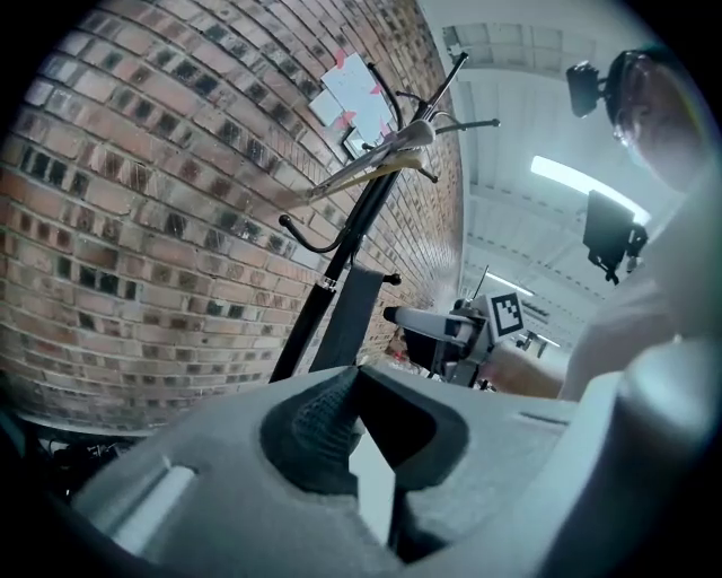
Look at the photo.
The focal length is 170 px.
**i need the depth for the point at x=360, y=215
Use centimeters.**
33cm

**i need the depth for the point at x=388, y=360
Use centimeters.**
171cm

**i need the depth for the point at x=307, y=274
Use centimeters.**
60cm

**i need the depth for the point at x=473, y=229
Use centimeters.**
298cm

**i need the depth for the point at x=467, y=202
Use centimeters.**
196cm

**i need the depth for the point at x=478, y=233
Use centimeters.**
295cm

